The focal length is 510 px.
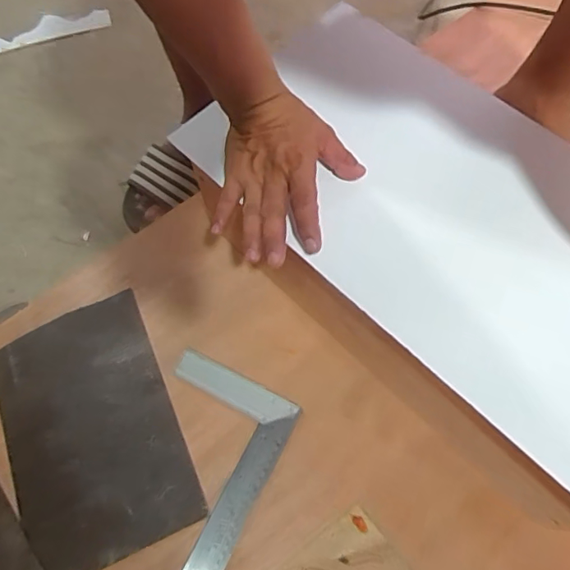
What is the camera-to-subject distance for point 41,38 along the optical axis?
982 millimetres

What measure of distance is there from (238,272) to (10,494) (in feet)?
1.223

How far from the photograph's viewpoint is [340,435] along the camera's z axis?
1.926 ft

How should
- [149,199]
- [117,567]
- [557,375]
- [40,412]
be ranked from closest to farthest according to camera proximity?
[557,375]
[117,567]
[40,412]
[149,199]

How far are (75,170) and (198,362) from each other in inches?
18.88

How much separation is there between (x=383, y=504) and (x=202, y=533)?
20.1 centimetres

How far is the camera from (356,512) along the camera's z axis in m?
0.558

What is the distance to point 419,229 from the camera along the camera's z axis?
496mm

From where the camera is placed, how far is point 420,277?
0.475 meters

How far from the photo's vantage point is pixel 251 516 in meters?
0.541

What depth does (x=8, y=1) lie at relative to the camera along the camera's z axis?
1.087 meters

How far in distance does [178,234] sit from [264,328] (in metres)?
0.182

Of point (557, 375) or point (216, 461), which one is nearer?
point (557, 375)

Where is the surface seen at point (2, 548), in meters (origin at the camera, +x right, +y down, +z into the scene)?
(-0.314, 0.293, 0.548)

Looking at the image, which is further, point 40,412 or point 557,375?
point 40,412

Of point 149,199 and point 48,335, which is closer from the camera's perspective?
point 48,335

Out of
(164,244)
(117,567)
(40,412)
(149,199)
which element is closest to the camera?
(117,567)

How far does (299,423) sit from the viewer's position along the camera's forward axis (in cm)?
59.0

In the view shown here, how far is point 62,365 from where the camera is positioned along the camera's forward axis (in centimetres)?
62.3

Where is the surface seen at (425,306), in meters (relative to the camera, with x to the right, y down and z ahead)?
(0.127, 0.020, 0.461)

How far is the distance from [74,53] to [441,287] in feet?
2.865

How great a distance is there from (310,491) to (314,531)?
0.137ft

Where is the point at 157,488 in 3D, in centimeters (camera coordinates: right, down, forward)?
(-14.3, 22.7, 55.6)
